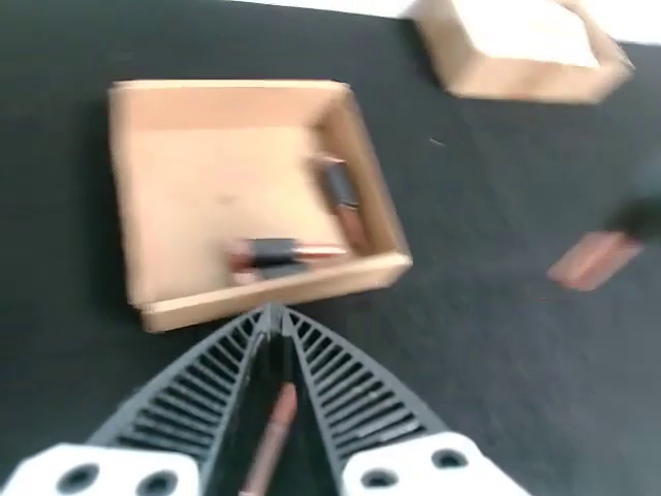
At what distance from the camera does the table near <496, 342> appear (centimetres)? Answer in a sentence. The table near <496, 342> sits 32cm from the camera.
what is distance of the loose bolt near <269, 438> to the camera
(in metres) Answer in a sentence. Seen from the camera, the loose bolt near <269, 438> lies at a depth of 0.25m.
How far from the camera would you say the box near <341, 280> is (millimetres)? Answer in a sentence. The camera is separated from the box near <341, 280> by 267mm.
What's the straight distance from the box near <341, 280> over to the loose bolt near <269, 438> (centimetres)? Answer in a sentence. The distance from the box near <341, 280> to the loose bolt near <269, 438> is 9cm.
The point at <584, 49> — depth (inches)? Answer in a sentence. The point at <584, 49> sits 17in from the camera.
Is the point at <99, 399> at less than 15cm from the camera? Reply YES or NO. NO.
